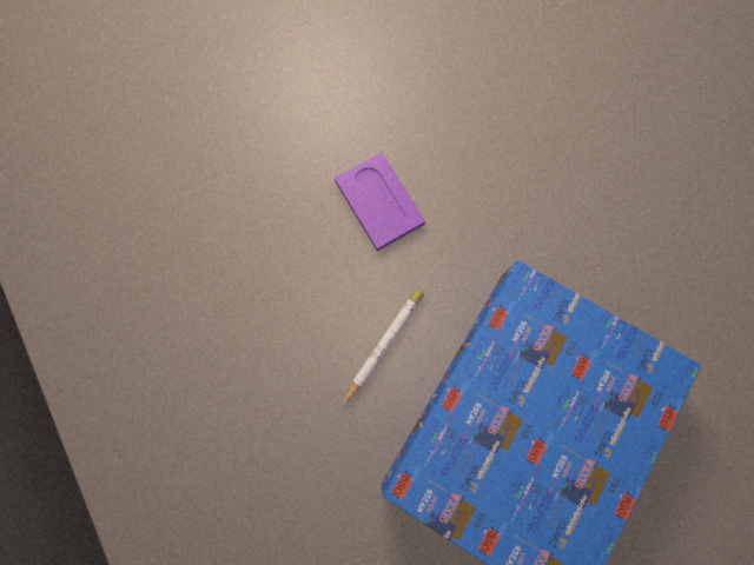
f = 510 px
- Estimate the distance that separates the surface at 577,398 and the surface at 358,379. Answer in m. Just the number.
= 0.186
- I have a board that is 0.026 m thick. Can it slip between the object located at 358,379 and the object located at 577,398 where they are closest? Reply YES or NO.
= YES
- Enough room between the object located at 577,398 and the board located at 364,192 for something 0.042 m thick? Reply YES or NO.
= YES
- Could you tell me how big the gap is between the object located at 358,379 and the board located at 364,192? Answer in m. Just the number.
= 0.052
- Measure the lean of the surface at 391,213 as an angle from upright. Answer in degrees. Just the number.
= 90
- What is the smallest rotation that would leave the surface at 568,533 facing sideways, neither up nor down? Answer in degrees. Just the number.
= 90
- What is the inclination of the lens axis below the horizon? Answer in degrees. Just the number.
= 78
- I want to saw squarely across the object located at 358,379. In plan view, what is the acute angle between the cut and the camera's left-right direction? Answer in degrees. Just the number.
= 35
